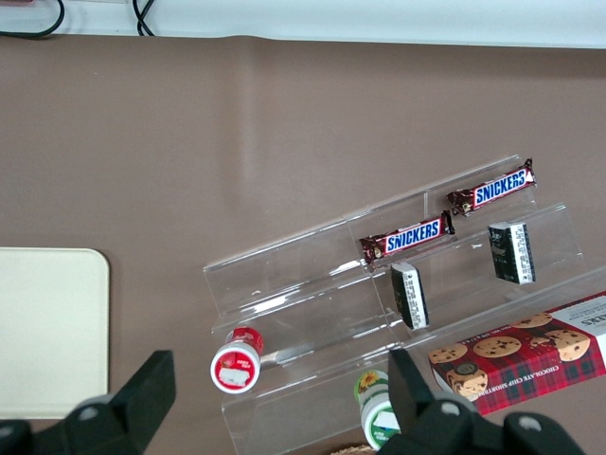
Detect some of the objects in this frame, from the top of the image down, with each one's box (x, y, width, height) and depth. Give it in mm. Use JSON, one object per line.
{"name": "clear plastic organizer", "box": [205, 156, 367, 299], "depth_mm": 587}
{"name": "chocolate candy bar", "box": [447, 158, 89, 58], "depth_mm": 528}
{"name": "clear plastic organizer", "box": [373, 205, 214, 137], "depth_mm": 595}
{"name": "chocolate candy bar", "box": [360, 211, 94, 53], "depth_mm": 496}
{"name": "chocolate candy bar", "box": [489, 223, 47, 61], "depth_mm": 448}
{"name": "chocolate candy bar", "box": [391, 263, 38, 67], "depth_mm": 437}
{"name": "white bottle", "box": [210, 327, 53, 67], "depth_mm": 403}
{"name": "white bottle", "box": [354, 370, 46, 80], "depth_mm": 340}

